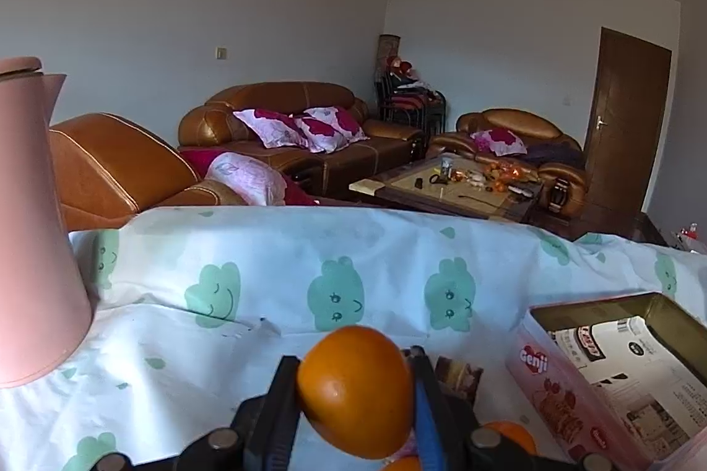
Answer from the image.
Query: If this image were rotated 180 degrees, on which side of the orange at (353, 380) would the pink kettle be, left or right?
Result: right
Query: To start with the rightmost of the two items in the image, which should the arm pick up, the orange at (353, 380) or the pink kettle?
Result: the orange
Query: Sorting items by how far they are from the camera, closest first, does the pink kettle come after the orange at (353, 380)?
Result: yes
